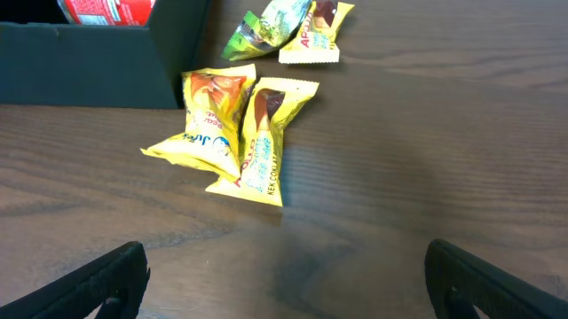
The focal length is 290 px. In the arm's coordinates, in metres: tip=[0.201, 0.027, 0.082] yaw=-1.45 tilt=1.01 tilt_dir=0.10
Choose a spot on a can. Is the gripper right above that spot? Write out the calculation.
Can: at (122, 12)
Spot straight below the gripper: (277, 301)
Offset right in the image: about -0.118 m
Offset up in the image: about 0.185 m
Image right, in the arm's axes = (cos(yaw), sin(yaw)) = (cos(-1.45), sin(-1.45)) = (0.121, -0.993)
Image up, in the arm's axes = (-sin(yaw), cos(yaw)) = (0.993, 0.121)
Move = offset right * image right + offset up * image up = -0.118 * (0.121, -0.993) + 0.185 * (0.993, 0.121) = (0.169, 0.140) m
Goal = tip + move = (0.201, 0.027) + (0.169, 0.140) = (0.370, 0.167) m
Length of the move = sqrt(0.169^2 + 0.140^2) = 0.219 m
Lined up (within 0.02 m)? 0.219 >= 0.02, so no
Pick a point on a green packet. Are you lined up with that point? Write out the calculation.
Green packet: at (263, 34)
Spot straight below the gripper: (277, 301)
Offset right in the image: about -0.016 m
Offset up in the image: about 0.212 m
Image right, in the arm's axes = (cos(yaw), sin(yaw)) = (cos(-1.45), sin(-1.45)) = (0.121, -0.993)
Image up, in the arm's axes = (-sin(yaw), cos(yaw)) = (0.993, 0.121)
Move = offset right * image right + offset up * image up = -0.016 * (0.121, -0.993) + 0.212 * (0.993, 0.121) = (0.209, 0.042) m
Goal = tip + move = (0.201, 0.027) + (0.209, 0.042) = (0.410, 0.069) m
Length of the move = sqrt(0.209^2 + 0.042^2) = 0.213 m
Lined up (within 0.02 m)? 0.213 >= 0.02, so no
